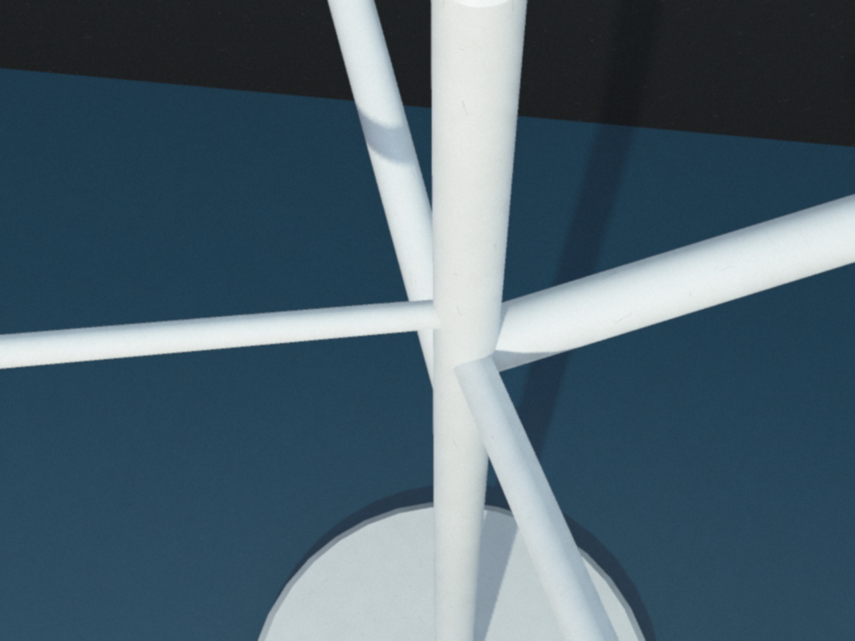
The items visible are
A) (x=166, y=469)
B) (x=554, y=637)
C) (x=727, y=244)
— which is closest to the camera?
(x=727, y=244)

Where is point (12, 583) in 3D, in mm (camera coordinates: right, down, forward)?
(-157, 99, 594)

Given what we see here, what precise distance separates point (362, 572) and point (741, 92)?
251mm

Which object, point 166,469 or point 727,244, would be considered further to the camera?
point 166,469

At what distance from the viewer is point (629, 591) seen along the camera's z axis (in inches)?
23.27

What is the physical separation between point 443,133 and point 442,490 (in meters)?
0.148

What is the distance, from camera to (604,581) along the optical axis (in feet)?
1.898

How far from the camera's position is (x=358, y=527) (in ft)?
1.934

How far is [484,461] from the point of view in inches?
13.30

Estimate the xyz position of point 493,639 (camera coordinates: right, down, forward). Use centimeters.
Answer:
(2.4, 11.6, 56.9)

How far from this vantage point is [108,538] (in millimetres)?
601

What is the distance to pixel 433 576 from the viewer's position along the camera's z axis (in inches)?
22.82

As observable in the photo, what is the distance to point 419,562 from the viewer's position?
582 mm

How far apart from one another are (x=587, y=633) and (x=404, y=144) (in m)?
0.125

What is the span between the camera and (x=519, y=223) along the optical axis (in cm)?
66.0

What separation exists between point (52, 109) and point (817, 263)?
1.535 ft

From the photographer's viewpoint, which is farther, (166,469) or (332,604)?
(166,469)

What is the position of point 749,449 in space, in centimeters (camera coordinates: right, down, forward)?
(12.6, 5.0, 61.6)

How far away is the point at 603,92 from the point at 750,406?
0.476ft

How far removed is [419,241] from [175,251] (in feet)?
1.151

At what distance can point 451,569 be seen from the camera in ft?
1.316

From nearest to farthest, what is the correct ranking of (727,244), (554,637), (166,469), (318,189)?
1. (727,244)
2. (554,637)
3. (166,469)
4. (318,189)

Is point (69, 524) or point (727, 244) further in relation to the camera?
point (69, 524)
